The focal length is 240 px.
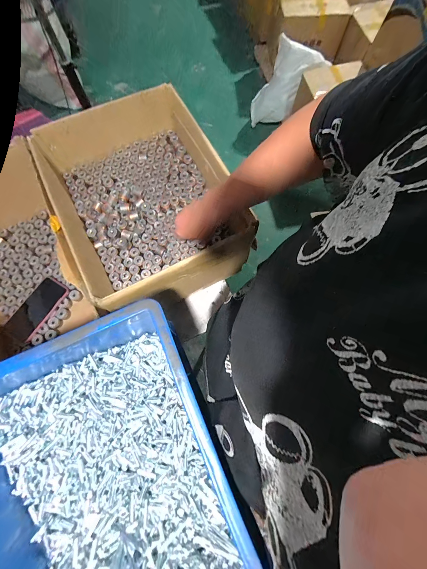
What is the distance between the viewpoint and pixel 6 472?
1.045 ft

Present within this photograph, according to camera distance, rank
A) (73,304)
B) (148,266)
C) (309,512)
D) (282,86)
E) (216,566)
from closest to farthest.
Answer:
(309,512) < (216,566) < (148,266) < (73,304) < (282,86)

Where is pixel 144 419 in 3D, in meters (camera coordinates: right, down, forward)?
(-0.107, 0.211, 0.371)

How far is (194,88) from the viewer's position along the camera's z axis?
1.648 metres

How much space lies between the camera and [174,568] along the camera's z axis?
308mm

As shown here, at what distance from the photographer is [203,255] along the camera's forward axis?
43.6cm

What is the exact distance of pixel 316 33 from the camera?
4.902 ft

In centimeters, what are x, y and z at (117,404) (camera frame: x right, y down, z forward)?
(-14.3, 17.9, 35.5)

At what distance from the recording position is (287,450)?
0.147m

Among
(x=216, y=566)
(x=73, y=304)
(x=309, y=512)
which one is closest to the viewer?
(x=309, y=512)

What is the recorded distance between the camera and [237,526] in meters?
0.235

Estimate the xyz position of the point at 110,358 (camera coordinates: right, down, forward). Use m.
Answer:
(-0.165, 0.118, 0.381)

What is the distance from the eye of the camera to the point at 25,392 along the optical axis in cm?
34.0

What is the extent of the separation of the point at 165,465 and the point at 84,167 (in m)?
0.670

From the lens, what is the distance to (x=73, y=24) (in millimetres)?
1601

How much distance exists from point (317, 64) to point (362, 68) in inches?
10.25

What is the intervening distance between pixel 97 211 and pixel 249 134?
5.125 feet

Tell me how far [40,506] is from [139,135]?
0.767 meters

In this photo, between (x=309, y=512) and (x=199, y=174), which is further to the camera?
(x=199, y=174)

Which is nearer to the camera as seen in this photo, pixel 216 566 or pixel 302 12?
pixel 216 566

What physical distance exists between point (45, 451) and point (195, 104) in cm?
200.3

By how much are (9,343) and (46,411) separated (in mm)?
401
